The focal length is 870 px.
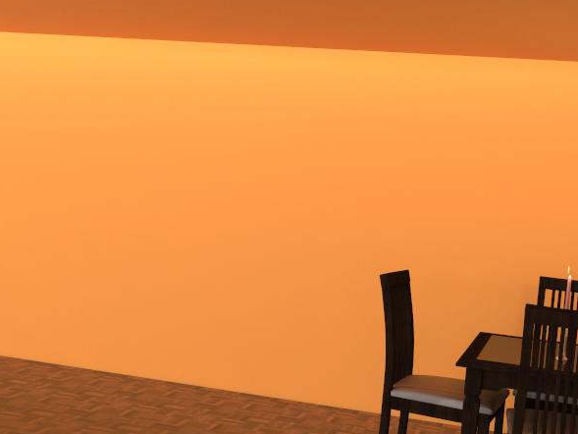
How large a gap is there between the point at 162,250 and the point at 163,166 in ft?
1.46

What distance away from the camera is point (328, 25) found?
3370 millimetres

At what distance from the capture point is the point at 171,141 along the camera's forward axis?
15.2 feet

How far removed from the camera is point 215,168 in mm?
4563

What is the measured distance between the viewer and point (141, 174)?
15.4 feet

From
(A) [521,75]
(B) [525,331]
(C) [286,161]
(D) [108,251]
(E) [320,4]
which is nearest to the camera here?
(B) [525,331]

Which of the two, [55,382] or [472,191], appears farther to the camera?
[55,382]

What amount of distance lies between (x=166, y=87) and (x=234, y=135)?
0.46 meters

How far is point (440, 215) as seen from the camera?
419cm

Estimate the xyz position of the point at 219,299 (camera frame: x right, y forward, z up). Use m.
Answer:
(-0.36, 4.56, -0.43)

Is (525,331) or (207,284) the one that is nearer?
(525,331)

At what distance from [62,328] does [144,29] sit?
70.8 inches

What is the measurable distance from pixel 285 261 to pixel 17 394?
141 centimetres

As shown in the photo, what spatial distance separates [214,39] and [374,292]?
144cm

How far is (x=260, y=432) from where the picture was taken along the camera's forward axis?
382 cm

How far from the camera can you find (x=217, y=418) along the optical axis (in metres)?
3.99

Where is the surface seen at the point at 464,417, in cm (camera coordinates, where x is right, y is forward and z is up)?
(56, 277, -65)

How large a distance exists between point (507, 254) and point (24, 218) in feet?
8.65

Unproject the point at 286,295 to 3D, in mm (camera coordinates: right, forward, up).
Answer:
(-13, 4443, -397)

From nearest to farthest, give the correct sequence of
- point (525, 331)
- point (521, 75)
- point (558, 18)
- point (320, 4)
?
point (525, 331)
point (558, 18)
point (320, 4)
point (521, 75)

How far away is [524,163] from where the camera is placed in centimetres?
406

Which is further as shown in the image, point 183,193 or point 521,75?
point 183,193

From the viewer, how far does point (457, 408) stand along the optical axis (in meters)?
2.94
